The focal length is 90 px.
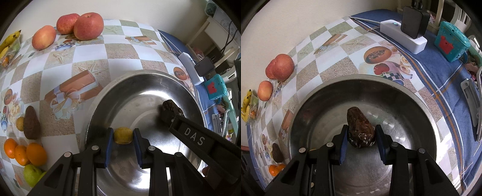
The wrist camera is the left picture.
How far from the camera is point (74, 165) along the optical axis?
0.200ft

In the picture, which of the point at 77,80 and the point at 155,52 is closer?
the point at 77,80

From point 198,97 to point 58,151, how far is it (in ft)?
1.095

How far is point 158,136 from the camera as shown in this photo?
0.141 m

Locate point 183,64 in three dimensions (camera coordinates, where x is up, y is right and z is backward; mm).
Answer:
(135, 201, -231)

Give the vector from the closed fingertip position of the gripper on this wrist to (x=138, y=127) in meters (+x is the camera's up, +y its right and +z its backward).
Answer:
(0.002, 0.026, -0.007)

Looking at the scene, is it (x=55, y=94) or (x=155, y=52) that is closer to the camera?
(x=55, y=94)

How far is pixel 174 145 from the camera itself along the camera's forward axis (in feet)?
0.470

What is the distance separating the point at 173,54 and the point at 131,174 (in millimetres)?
334

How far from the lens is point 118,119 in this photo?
5.25 inches

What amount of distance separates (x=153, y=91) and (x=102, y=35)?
201mm

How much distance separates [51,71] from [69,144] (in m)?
0.133

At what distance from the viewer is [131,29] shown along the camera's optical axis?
0.740ft

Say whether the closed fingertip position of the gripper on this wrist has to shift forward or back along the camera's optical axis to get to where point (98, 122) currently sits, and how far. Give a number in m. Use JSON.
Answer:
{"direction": "back", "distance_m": 0.022}

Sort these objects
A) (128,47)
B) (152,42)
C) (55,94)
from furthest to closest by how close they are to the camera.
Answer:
(152,42), (128,47), (55,94)

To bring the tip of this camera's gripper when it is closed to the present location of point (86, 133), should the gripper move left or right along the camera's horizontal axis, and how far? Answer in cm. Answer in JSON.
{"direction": "left", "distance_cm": 3.7}

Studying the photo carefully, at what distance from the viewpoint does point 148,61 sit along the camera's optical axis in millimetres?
175

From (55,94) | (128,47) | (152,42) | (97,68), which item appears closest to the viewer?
(55,94)

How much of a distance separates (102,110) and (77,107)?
0.045 metres

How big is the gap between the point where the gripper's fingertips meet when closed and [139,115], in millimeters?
36

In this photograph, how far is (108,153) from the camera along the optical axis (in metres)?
0.078

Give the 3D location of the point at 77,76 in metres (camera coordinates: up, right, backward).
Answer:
(0.048, -0.072, -0.134)

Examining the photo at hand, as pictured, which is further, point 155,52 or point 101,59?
point 155,52

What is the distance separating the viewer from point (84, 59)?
0.146m

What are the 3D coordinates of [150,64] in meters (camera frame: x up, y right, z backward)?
(0.088, 0.060, -0.174)

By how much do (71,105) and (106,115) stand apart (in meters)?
0.057

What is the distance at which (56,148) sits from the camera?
0.101 metres
